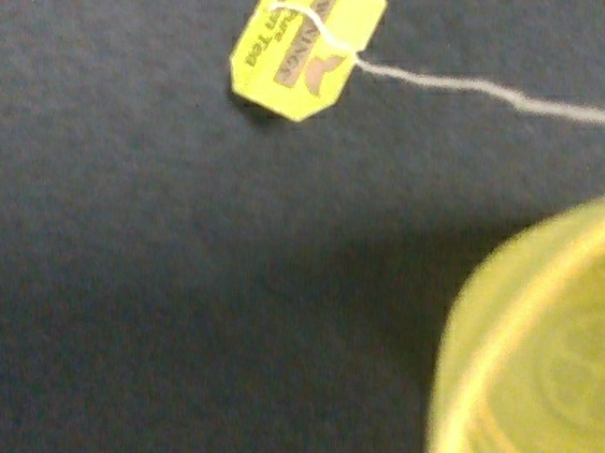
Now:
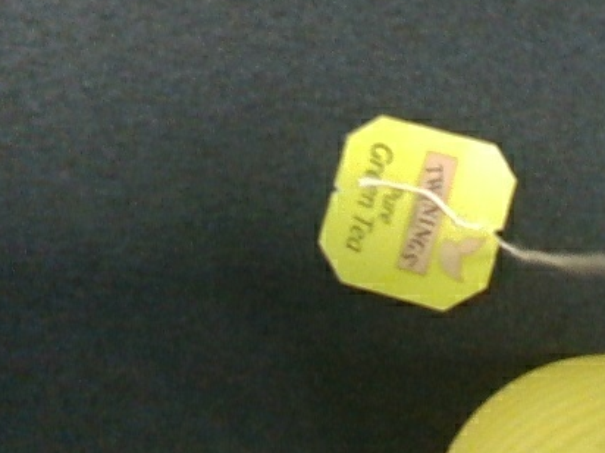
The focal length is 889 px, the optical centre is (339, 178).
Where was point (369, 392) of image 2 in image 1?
[386, 254]
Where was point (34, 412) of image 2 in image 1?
[87, 273]
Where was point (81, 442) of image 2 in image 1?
[129, 299]
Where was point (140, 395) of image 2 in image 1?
[181, 257]
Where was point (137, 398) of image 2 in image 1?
[179, 260]
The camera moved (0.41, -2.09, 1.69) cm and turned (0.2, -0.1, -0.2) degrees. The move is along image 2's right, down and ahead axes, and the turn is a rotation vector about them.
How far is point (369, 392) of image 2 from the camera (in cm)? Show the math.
In image 1: (386, 254)
Lens distortion: small
Without the rotation = (386, 254) rotated by (-0.2, 0.1, 0.2) degrees = (387, 257)
Disparity in y = 257 - 392 = -135 px
Pixels from centre = 257 - 178 = 79 px
Depth = (focal length · move down - pixels from centre · move ahead) / disparity = (889 · (-2.09) - 79 · 1.69) / (-135) = (-1858.01 - 133.51) / (-135) = -1991.52 / (-135) = 14.8 cm
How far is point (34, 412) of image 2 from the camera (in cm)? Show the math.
In image 1: (87, 273)
Lens distortion: small
Without the rotation = (87, 273) rotated by (-0.2, 0.1, 0.2) degrees = (88, 275)
Disparity in y = 275 - 412 = -137 px
Pixels from centre = 275 - 178 = 97 px
Depth = (focal length · move down - pixels from centre · move ahead) / disparity = (889 · (-2.09) - 97 · 1.69) / (-137) = (-1858.01 - 163.93) / (-137) = -2021.94 / (-137) = 14.8 cm
